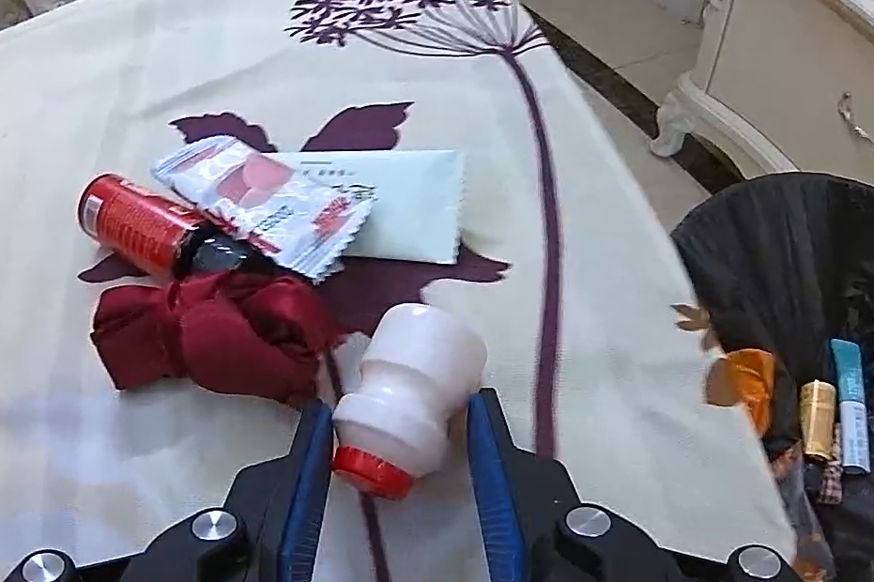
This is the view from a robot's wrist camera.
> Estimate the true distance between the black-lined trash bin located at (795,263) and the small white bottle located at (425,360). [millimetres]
275 millimetres
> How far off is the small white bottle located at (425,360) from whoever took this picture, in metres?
0.120 metres
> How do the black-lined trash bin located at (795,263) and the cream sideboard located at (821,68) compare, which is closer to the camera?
the black-lined trash bin
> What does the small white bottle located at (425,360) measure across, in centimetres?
2.0 centimetres
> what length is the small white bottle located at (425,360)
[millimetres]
42 millimetres
